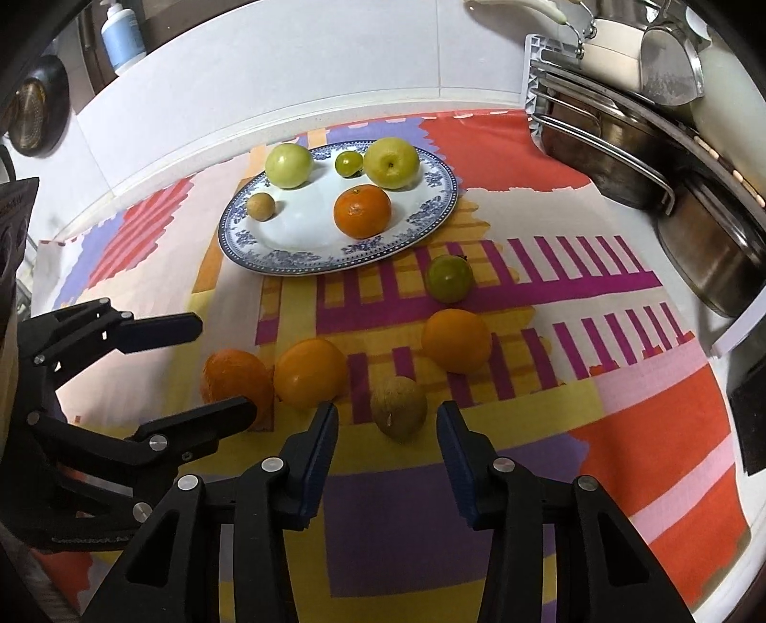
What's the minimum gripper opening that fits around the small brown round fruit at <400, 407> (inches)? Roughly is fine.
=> 1
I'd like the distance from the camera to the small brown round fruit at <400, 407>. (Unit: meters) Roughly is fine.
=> 0.12
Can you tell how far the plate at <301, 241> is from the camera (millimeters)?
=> 218
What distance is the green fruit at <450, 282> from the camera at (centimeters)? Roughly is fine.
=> 16
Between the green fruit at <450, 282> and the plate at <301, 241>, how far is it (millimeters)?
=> 124
